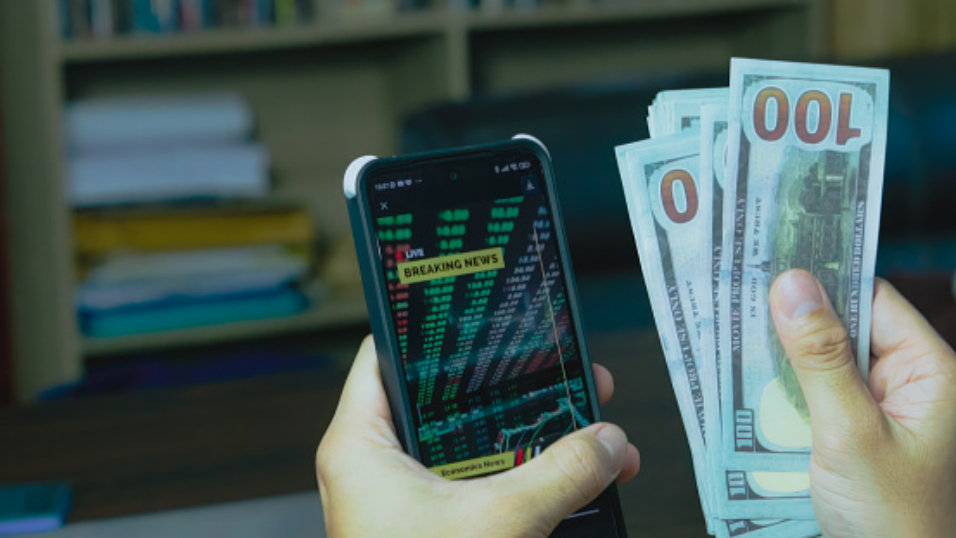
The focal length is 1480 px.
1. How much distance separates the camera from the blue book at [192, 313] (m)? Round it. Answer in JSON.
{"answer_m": 1.6}
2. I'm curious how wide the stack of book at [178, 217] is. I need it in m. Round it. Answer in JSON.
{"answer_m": 0.3}
